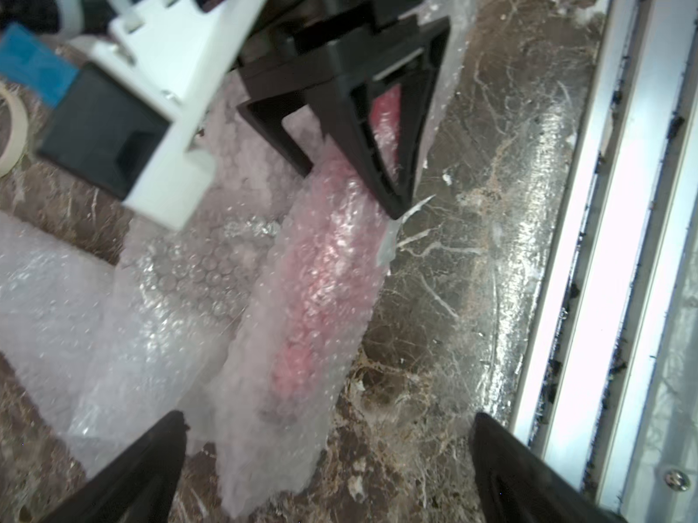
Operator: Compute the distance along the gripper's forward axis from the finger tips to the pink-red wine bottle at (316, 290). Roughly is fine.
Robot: 6 cm.
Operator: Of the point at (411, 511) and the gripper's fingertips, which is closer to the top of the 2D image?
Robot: The gripper's fingertips.
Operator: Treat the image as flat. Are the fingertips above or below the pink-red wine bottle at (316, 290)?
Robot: Below.
